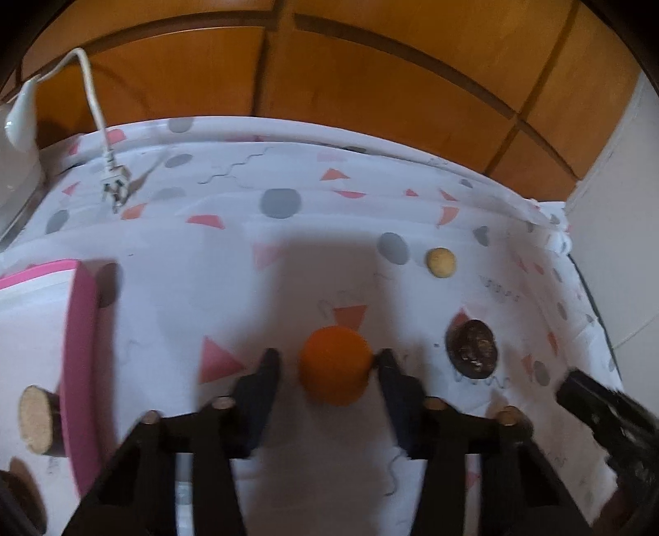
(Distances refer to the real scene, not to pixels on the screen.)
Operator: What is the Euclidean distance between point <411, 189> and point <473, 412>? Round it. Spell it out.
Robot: twenty-four centimetres
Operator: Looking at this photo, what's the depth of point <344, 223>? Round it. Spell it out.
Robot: twenty centimetres
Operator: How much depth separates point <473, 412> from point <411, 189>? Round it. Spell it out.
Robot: thirteen centimetres
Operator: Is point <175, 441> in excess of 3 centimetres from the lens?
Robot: yes
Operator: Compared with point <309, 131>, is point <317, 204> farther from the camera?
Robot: no
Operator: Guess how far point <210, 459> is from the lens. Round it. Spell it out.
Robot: five centimetres
